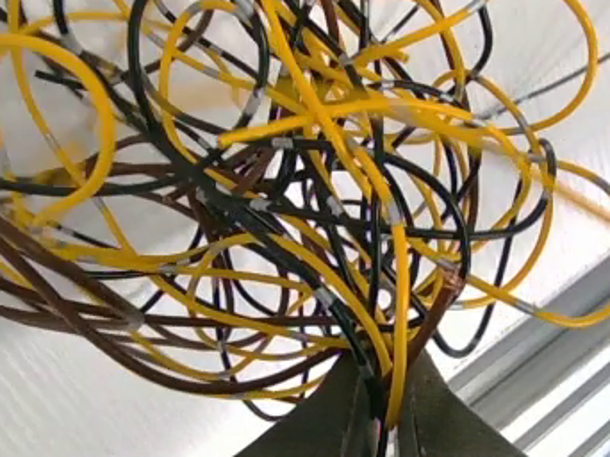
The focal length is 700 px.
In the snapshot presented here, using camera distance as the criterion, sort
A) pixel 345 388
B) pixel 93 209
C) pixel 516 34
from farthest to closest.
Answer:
pixel 516 34, pixel 93 209, pixel 345 388

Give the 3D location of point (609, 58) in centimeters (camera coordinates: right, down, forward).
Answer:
(11.4, -6.4, 25.4)

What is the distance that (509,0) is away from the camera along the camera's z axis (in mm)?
229

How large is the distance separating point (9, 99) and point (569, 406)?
243 millimetres

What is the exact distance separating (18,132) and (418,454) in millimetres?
140

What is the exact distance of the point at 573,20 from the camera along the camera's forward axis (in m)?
0.243

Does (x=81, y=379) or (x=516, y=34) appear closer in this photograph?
(x=81, y=379)

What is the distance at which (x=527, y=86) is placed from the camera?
0.241m

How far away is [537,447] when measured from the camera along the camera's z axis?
0.288 meters

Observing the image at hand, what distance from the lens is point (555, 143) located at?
253 millimetres

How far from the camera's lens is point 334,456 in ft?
0.266

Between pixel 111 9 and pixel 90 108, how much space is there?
25 millimetres

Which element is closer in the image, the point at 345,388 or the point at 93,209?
the point at 345,388

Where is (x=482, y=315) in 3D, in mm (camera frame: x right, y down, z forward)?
(68, 33, 259)

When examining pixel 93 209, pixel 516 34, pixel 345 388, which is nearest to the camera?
pixel 345 388

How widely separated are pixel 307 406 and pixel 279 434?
0.011m

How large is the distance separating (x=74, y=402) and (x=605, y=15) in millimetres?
220

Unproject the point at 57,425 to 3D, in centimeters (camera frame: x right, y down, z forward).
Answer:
(-6.9, 5.6, 20.3)

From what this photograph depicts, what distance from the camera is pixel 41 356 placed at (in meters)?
0.197

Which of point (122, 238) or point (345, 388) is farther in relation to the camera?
point (122, 238)

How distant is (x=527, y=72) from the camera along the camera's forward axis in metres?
0.240

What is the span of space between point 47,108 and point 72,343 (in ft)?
0.208

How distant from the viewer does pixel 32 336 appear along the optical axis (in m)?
0.195
